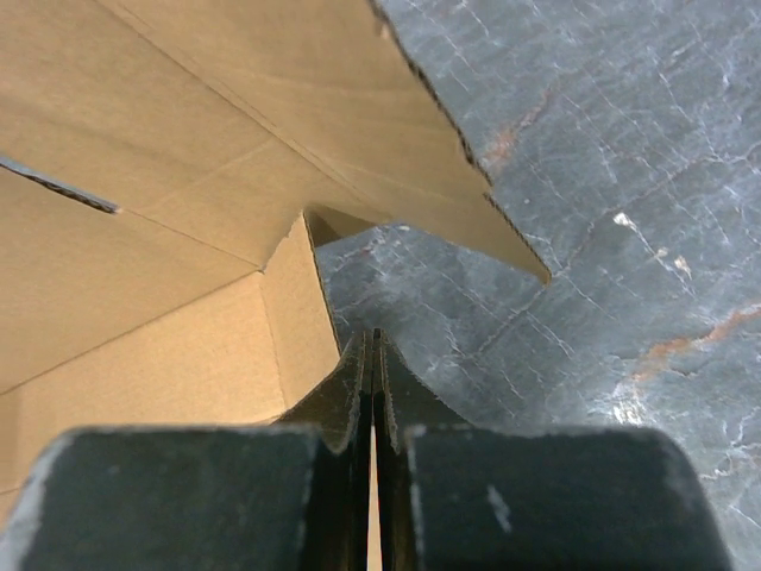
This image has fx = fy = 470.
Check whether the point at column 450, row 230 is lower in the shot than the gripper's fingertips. no
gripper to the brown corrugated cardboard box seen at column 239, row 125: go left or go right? left
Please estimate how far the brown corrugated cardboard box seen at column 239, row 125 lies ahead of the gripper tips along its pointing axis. 21 mm
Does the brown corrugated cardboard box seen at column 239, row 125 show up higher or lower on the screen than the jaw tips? higher
